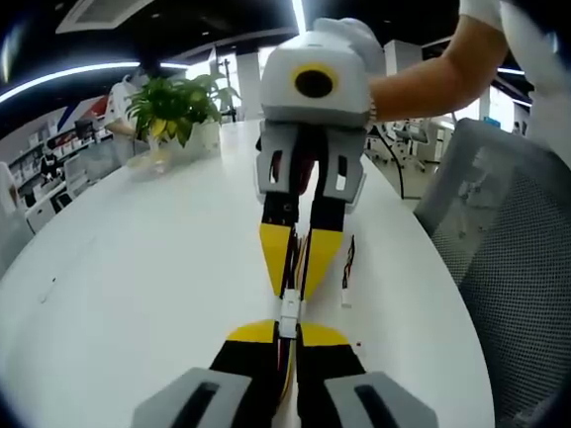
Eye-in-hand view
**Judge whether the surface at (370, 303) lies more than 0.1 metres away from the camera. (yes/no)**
yes

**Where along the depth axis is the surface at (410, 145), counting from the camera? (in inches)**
106.0 inches

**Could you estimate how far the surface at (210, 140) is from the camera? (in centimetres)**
60.5 centimetres

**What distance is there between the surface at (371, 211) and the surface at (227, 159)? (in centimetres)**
44.8 centimetres

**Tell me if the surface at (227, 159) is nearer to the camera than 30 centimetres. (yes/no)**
no

